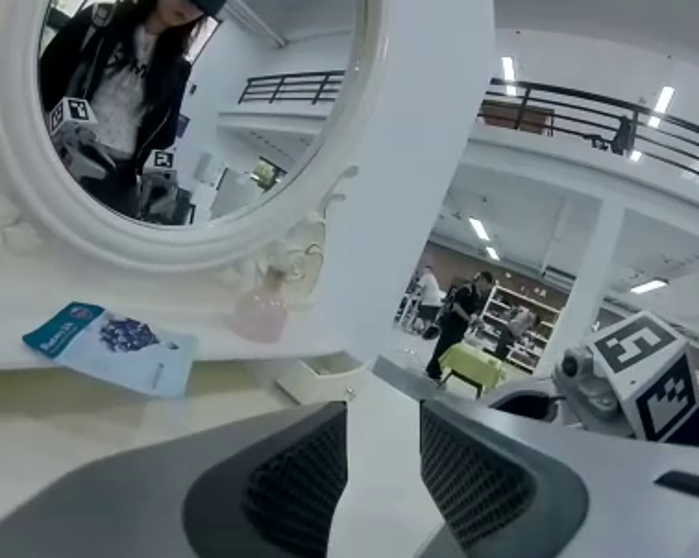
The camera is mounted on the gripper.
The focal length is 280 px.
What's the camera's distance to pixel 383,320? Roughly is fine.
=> 1.0m
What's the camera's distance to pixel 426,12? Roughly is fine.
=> 0.5m
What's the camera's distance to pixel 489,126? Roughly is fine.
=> 2.6m
